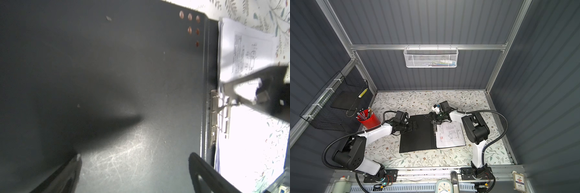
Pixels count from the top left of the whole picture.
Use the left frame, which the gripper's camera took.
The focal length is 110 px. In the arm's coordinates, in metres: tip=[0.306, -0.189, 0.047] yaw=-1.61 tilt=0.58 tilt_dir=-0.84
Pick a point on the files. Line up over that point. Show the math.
Files: at (248, 126)
Going straight down, the gripper lands at: (123, 144)
Error right in the image ≈ 0.304 m
Error up in the image ≈ -0.025 m (measured in the arm's xy plane; from this camera angle, the point appears above the landing spot)
Image right, in the arm's axes = (cos(yaw), sin(yaw)) = (cos(-1.61), sin(-1.61)) = (-0.039, -0.999)
Image up, in the arm's axes = (-sin(yaw), cos(yaw)) = (0.999, -0.039)
Move = error right × image right + error up × image up = 0.304 × (-0.039, -0.999) + (-0.025) × (0.999, -0.039) = (-0.037, -0.303) m
New position = tip + move = (0.306, -0.189) + (-0.037, -0.303) = (0.269, -0.492) m
Length of the move = √((-0.037)² + (-0.303)²) = 0.305 m
Already lined up (within 0.02 m)? 0.305 ≥ 0.02, so no
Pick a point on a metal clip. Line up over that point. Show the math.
Metal clip: at (213, 117)
Going straight down, the gripper lands at: (123, 144)
Error right in the image ≈ 0.163 m
Error up in the image ≈ 0.010 m
Image right, in the arm's axes = (cos(yaw), sin(yaw)) = (cos(-1.61), sin(-1.61)) = (-0.039, -0.999)
Image up, in the arm's axes = (-sin(yaw), cos(yaw)) = (0.999, -0.039)
Move = error right × image right + error up × image up = 0.163 × (-0.039, -0.999) + 0.010 × (0.999, -0.039) = (0.004, -0.163) m
New position = tip + move = (0.306, -0.189) + (0.004, -0.163) = (0.310, -0.352) m
Length of the move = √(0.004² + (-0.163)²) = 0.163 m
Already lined up (within 0.02 m)? 0.163 ≥ 0.02, so no
